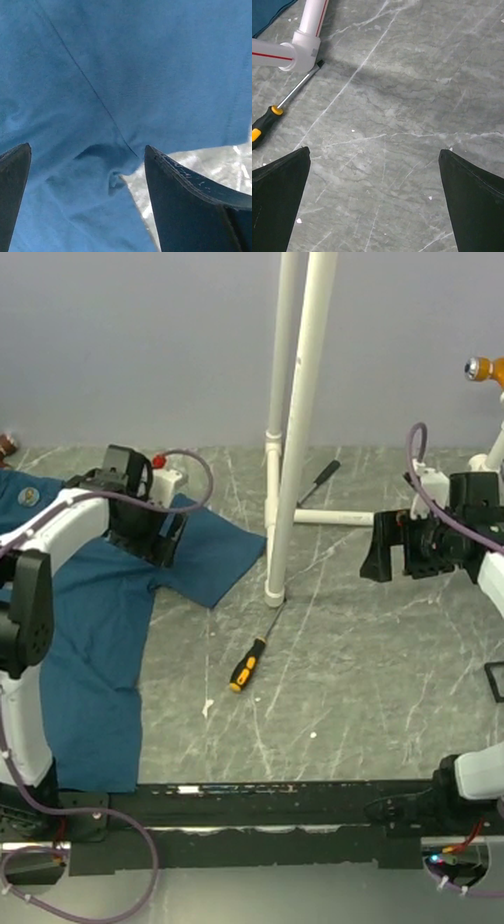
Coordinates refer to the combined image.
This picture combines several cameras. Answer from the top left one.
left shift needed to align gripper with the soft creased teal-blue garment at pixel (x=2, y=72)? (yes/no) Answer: yes
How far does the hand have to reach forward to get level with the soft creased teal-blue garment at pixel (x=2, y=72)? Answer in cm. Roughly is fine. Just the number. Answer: 5
